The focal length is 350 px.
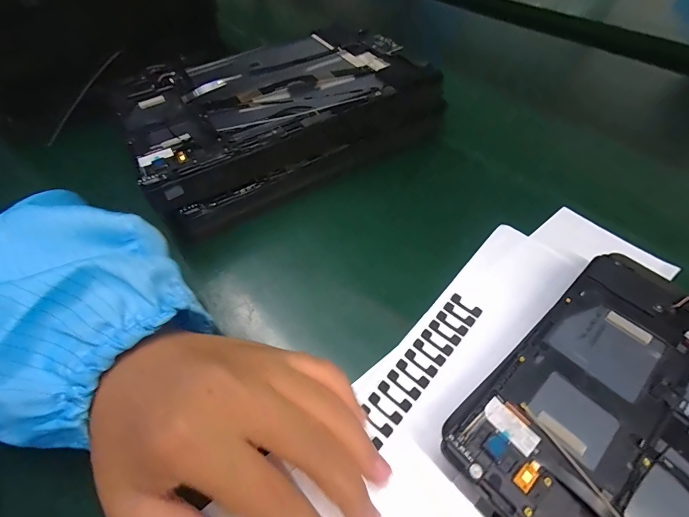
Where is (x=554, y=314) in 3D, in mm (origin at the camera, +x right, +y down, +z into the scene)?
(112, 30, 188)

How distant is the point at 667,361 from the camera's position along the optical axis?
0.168m

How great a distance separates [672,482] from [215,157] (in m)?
0.285

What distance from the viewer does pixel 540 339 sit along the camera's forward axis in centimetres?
17.8

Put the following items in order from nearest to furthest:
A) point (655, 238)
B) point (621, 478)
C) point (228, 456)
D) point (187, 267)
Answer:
point (228, 456), point (621, 478), point (187, 267), point (655, 238)

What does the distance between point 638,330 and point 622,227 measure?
2.654 ft

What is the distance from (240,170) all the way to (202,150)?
0.090ft

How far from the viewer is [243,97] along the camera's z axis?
0.951 feet

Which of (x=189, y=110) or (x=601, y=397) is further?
(x=189, y=110)

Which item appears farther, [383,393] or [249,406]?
[383,393]

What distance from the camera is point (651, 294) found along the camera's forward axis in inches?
7.37

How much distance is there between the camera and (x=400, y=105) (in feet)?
0.911

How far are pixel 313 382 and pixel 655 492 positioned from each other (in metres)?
0.140

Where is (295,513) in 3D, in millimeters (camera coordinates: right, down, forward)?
(-17, 88, 122)

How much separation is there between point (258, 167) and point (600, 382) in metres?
0.237

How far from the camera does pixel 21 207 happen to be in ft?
0.613

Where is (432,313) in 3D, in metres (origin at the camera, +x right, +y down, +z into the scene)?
(0.053, 0.034, 0.214)

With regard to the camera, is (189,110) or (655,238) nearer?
(189,110)

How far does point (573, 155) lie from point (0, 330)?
3.238 ft

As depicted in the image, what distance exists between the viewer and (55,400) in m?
0.143

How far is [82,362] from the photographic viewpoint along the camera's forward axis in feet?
0.479

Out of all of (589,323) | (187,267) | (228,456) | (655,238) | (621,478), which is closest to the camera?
(228,456)

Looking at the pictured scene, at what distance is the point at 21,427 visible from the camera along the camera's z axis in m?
0.142
